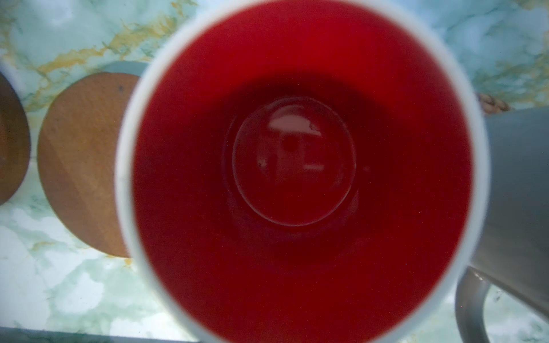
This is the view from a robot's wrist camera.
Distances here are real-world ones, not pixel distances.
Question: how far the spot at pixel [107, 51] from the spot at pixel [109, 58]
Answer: around 0.4 centimetres

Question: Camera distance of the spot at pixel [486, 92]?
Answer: around 12.4 centimetres

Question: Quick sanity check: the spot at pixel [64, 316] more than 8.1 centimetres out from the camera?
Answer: yes

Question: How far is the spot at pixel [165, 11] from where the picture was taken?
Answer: around 11.9 centimetres

